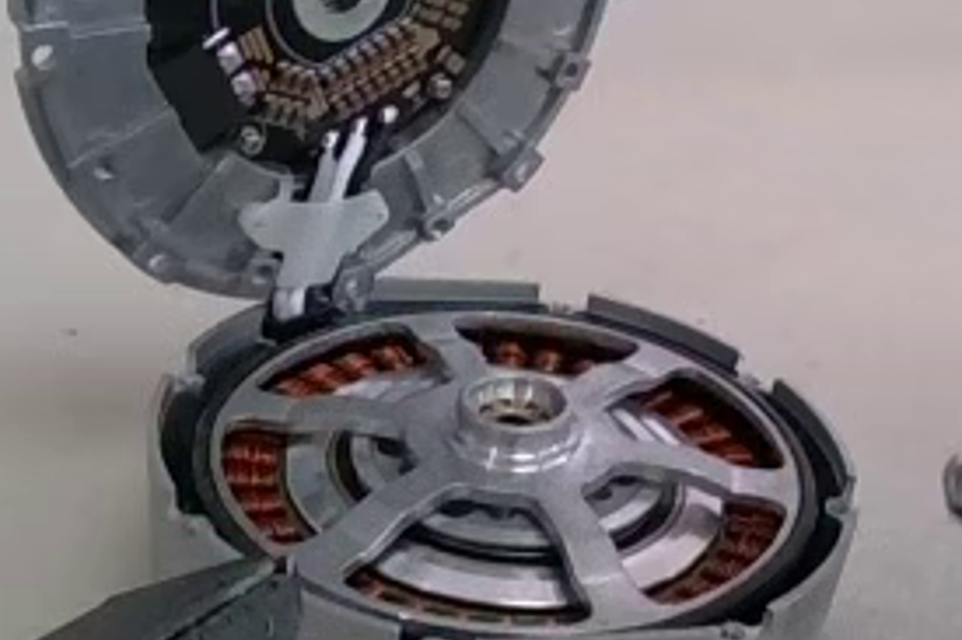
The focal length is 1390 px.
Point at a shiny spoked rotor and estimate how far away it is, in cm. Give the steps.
Position in the image: (463, 470)
Edge pixels: (197, 472), (802, 472)
Size in the image = 802 - 197 = 605 px
Physical size ≈ 7.2 cm
Depth = focal length × physical size / size in the image = 1390 × 7.2 / 605 = 16.5 cm
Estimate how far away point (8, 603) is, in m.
0.166
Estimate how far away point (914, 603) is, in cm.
18.6
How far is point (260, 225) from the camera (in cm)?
16.9
